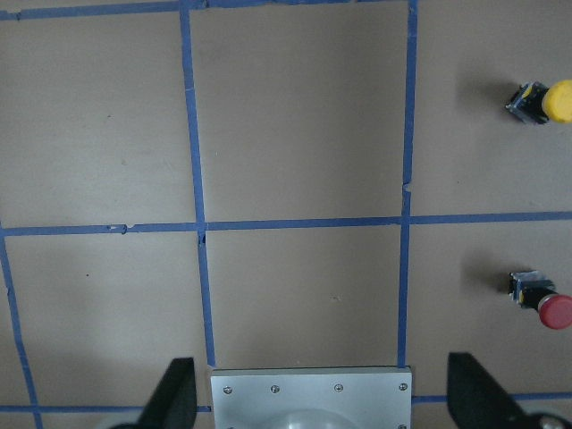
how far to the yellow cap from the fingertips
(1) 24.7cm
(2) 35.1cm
2
